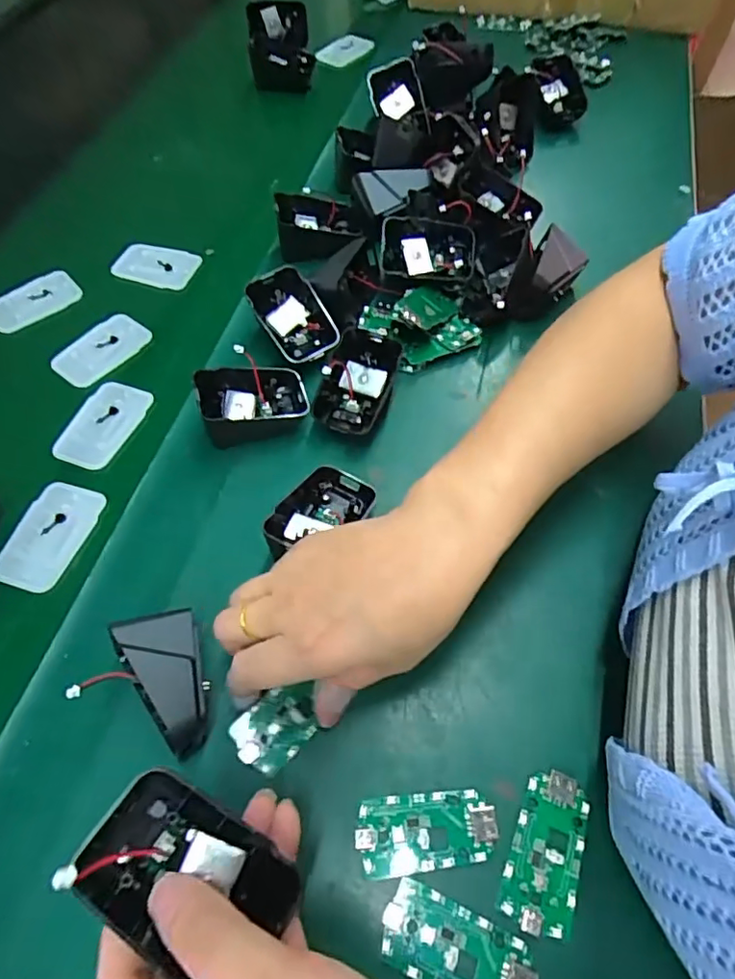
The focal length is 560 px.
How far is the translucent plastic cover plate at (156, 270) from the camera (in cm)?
46.8
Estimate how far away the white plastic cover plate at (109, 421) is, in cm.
38.6
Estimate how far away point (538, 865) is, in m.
0.250
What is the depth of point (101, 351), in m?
0.416
